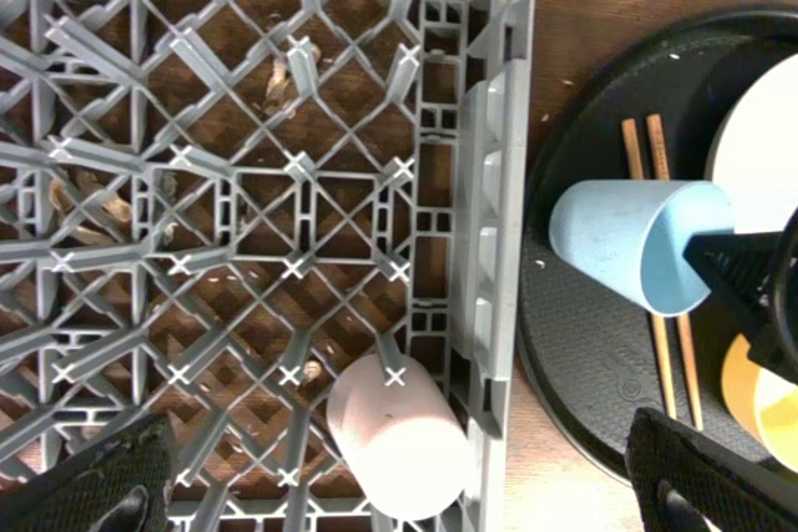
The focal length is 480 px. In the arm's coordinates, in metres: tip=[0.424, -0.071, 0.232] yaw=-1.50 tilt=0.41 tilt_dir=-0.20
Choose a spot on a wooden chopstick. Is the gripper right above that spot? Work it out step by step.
Wooden chopstick: pixel (630, 132)
Spot straight below the gripper: (364, 296)
Gap right in the picture ≈ 0.187 m
Gap up in the picture ≈ 0.116 m
Picture right, in the arm's axes = (cos(yaw), sin(yaw)) = (cos(-1.50), sin(-1.50)) = (0.071, -0.997)
Picture up, in the arm's axes = (-sin(yaw), cos(yaw)) = (0.997, 0.071)
Move = gap right × picture right + gap up × picture up = 0.187 × (0.071, -0.997) + 0.116 × (0.997, 0.071) = (0.129, -0.178) m
Target = tip + move = (0.424, -0.071) + (0.129, -0.178) = (0.553, -0.249) m
Length of the move = √(0.129² + (-0.178)²) = 0.220 m
Lined up (within 0.02 m)? 0.220 ≥ 0.02, so no
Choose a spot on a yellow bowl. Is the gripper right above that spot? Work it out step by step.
Yellow bowl: pixel (791, 415)
Spot straight below the gripper: (364, 296)
Gap right in the picture ≈ 0.336 m
Gap up in the picture ≈ -0.097 m
Picture right, in the arm's axes = (cos(yaw), sin(yaw)) = (cos(-1.50), sin(-1.50)) = (0.071, -0.997)
Picture up, in the arm's axes = (-sin(yaw), cos(yaw)) = (0.997, 0.071)
Move = gap right × picture right + gap up × picture up = 0.336 × (0.071, -0.997) + (-0.097) × (0.997, 0.071) = (-0.073, -0.342) m
Target = tip + move = (0.424, -0.071) + (-0.073, -0.342) = (0.351, -0.413) m
Length of the move = √((-0.073)² + (-0.342)²) = 0.350 m
Lined up (within 0.02 m)? 0.350 ≥ 0.02, so no
